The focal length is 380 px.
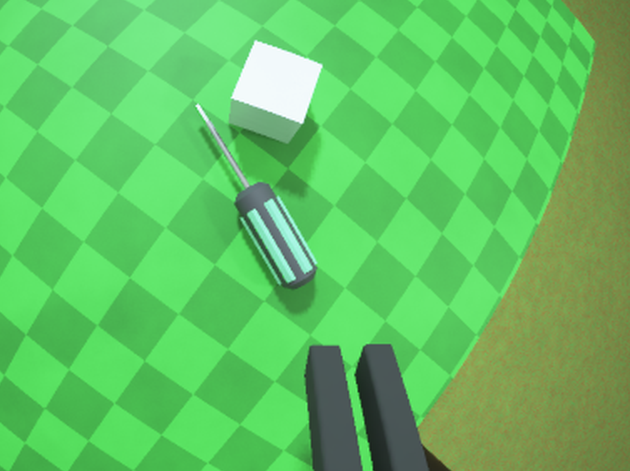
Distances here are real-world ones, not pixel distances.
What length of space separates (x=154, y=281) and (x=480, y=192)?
0.192 metres

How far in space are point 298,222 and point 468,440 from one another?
1.518 m

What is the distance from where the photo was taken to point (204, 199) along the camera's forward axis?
0.174m

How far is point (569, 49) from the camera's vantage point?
0.856 ft

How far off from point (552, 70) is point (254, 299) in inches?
11.45

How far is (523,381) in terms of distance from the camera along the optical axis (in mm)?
1373

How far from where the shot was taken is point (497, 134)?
22.5cm

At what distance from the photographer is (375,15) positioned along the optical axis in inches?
8.10

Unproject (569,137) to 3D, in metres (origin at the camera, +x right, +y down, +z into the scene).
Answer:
(0.204, -0.081, 0.249)

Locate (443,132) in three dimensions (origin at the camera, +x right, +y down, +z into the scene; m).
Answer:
(0.078, -0.062, 0.213)

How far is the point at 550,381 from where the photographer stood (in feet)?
4.680

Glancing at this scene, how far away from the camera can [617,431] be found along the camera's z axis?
1.658 meters

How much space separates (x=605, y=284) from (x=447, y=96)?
199.6 cm

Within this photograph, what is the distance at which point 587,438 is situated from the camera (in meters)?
1.547
